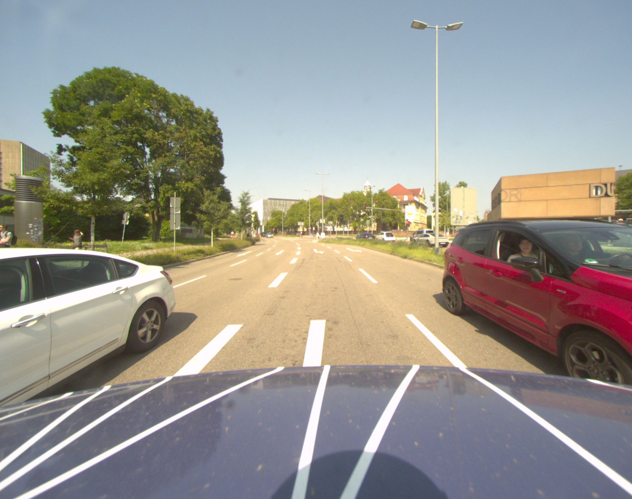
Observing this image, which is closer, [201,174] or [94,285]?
[94,285]

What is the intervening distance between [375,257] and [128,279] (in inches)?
558

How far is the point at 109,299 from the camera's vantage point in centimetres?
320

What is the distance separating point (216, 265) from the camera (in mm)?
14887

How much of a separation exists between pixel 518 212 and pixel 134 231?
157 ft

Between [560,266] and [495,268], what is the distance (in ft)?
3.10

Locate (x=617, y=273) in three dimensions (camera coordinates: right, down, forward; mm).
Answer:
(3730, 303, 3113)

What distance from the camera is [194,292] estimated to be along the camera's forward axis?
806 cm

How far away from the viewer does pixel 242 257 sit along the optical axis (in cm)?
1891

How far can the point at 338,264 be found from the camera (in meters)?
13.2

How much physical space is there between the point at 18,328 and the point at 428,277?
9.07m

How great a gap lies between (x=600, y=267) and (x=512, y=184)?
3140cm

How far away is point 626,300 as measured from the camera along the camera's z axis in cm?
201

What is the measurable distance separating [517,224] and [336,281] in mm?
32518

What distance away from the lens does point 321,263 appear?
1397 cm

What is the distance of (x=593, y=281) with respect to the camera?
234cm

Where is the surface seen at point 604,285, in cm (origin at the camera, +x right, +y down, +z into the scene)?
(254, 32, 222)

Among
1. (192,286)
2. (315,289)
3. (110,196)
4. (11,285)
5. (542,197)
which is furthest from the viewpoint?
(542,197)

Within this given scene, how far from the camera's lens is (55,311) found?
2.68 meters

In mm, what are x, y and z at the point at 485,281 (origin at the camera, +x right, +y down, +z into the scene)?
(2291, 429, 3481)

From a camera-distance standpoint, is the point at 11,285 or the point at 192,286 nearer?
the point at 11,285

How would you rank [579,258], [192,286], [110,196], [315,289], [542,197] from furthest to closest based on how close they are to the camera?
1. [542,197]
2. [110,196]
3. [192,286]
4. [315,289]
5. [579,258]
